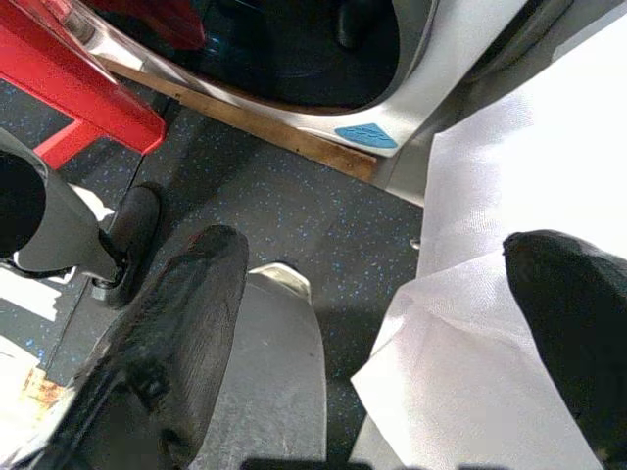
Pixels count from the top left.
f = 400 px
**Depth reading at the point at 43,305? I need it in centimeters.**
About 66 centimeters.

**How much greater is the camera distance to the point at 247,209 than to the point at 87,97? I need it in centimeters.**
Depth difference is 15 centimeters.

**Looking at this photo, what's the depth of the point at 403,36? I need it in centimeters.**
32 centimeters, roughly.

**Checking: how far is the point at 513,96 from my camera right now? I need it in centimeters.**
25 centimeters.

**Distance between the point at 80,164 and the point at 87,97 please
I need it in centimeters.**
I'd say 21 centimeters.

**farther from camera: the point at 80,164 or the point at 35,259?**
My answer is the point at 80,164.

